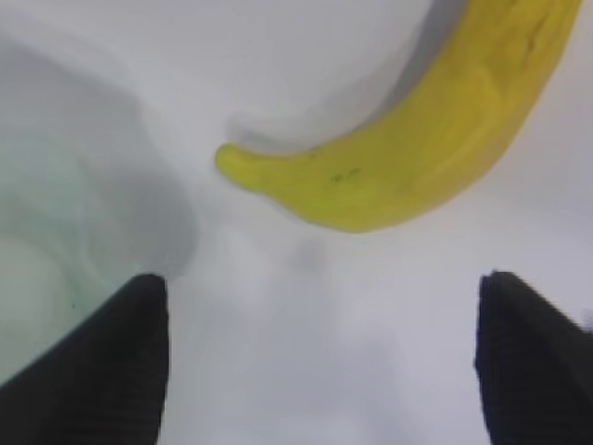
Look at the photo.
gripper pushed 5 cm where it points... still short of the banana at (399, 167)? Answer yes or no.
Answer: Yes.
Which way to the banana from the tool tip, left or right? Reply in plain English.
Answer: Right!
